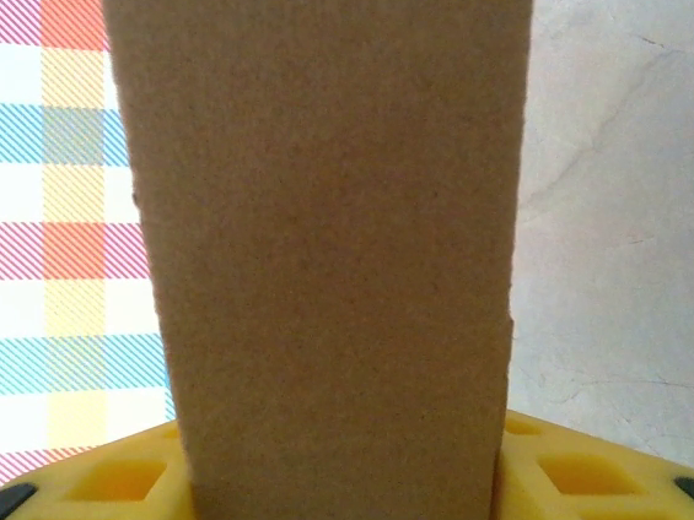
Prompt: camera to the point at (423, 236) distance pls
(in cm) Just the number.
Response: 6.1

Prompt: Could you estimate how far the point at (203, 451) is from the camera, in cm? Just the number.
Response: 6.9

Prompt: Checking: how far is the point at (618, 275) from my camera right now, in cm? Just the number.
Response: 29.7

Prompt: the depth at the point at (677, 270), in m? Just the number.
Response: 0.258

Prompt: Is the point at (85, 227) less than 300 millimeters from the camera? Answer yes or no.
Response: No.

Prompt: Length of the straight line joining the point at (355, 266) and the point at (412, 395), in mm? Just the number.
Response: 21

